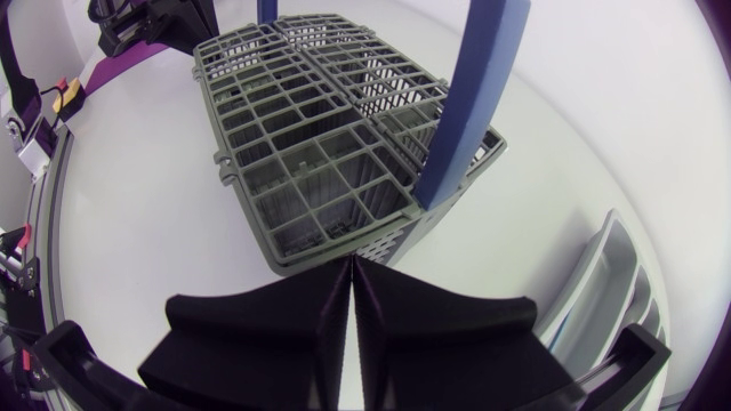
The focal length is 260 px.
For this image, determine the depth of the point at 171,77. About 34.4 cm.
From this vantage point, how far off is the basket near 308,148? About 11.9 cm.
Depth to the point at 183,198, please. About 22.8 cm.
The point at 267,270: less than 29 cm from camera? Yes.
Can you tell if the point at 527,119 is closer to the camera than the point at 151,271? No.
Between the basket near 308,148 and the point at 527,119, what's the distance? About 41.7 cm.
